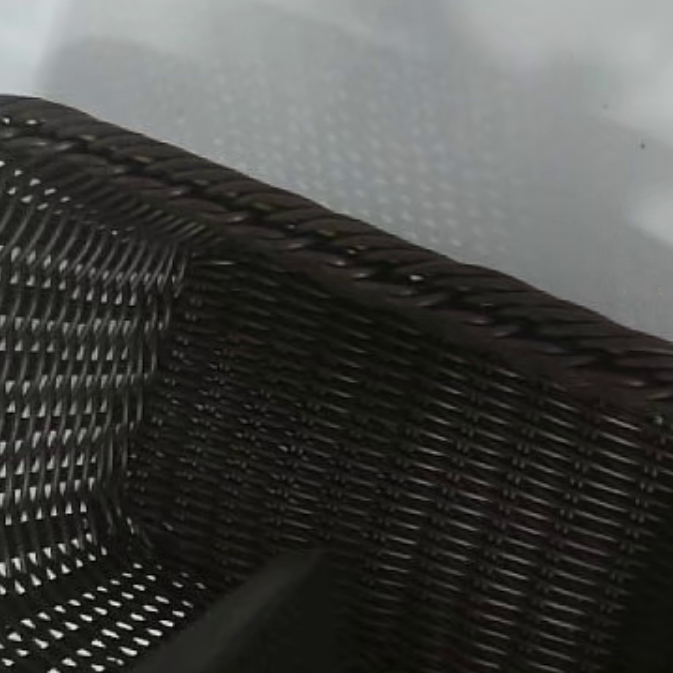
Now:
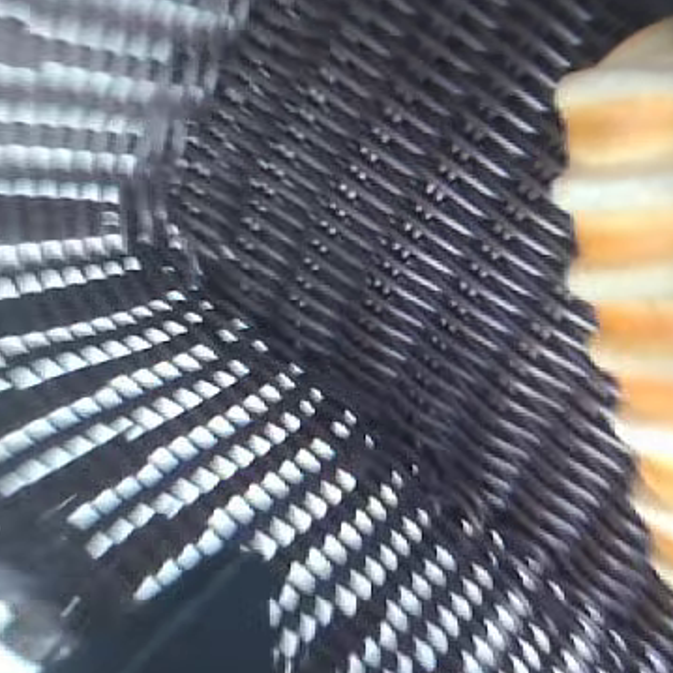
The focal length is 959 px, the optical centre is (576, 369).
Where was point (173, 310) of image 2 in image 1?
[136, 576]
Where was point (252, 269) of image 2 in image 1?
[185, 533]
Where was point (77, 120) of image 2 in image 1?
[53, 464]
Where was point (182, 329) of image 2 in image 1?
[144, 587]
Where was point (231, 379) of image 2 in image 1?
[182, 613]
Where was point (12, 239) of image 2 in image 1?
[18, 553]
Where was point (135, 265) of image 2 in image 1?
[104, 551]
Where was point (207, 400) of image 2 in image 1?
[166, 631]
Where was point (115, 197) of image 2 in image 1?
[84, 508]
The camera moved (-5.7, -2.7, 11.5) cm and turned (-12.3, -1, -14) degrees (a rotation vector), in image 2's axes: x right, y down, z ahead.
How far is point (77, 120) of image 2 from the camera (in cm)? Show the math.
Same point in image 1: (53, 464)
Lens distortion: too large to triangulate
Depth ≈ 23.8 cm
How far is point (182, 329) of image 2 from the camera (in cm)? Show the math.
Same point in image 1: (144, 587)
Lens distortion: small
Without the rotation = (144, 587) rotated by (12.3, 1, 14) degrees = (155, 273)
Shift in y = 273 - 329 = -56 px
Pixels from centre = 273 - 369 = -96 px
Depth = (focal length * move down - pixels from centre * move ahead) / shift = (959 * (-2.7) - (-96) * 11.5) / (-56) = (-2589.3 - (-1104)) / (-56) = -1485.3 / (-56) = 26.5 cm
